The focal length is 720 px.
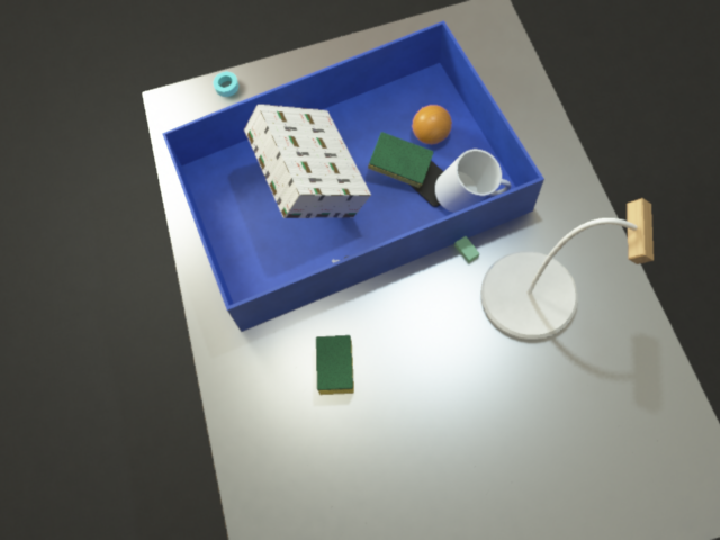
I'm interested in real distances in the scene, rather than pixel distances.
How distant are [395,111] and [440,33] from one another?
0.177 meters

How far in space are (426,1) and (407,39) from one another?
1070mm

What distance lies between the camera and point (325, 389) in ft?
4.080

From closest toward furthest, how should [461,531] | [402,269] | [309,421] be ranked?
[461,531] < [309,421] < [402,269]

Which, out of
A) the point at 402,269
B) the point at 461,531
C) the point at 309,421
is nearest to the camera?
the point at 461,531

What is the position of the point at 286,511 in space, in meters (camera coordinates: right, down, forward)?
(-0.123, 0.404, 1.205)

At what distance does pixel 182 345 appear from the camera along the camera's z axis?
6.487 ft

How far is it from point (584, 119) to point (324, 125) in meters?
1.129

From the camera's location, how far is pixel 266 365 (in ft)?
4.288

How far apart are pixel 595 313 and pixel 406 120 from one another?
533mm

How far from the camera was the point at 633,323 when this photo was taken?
130.3cm

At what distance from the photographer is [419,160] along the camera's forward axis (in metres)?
1.404

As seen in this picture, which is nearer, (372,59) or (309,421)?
(309,421)

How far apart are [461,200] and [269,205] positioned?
1.245 feet

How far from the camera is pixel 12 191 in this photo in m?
2.209

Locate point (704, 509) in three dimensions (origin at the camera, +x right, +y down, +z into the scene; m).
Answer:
(0.544, 0.378, 1.177)

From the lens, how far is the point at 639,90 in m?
2.222

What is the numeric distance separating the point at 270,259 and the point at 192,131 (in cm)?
29.7

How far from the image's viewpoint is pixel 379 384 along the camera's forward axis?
1.283 meters

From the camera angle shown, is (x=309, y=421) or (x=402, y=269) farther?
(x=402, y=269)

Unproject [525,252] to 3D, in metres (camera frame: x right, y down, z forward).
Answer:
(0.304, -0.032, 1.348)

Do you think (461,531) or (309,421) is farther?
(309,421)

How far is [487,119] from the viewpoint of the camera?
1.418 metres
